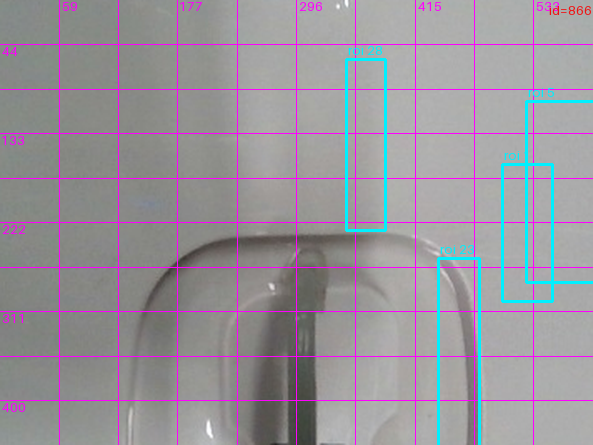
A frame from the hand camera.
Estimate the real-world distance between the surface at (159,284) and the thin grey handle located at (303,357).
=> 4.8 cm
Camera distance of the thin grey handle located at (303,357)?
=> 17.3 cm
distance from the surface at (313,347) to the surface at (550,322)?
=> 7.6 cm
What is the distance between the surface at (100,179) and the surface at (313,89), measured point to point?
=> 6.1 cm
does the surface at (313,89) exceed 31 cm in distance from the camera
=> No
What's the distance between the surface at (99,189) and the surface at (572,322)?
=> 14.5 cm
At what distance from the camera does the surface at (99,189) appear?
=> 17.5 cm
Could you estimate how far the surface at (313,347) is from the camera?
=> 18.0 cm
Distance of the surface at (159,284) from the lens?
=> 18.9 cm
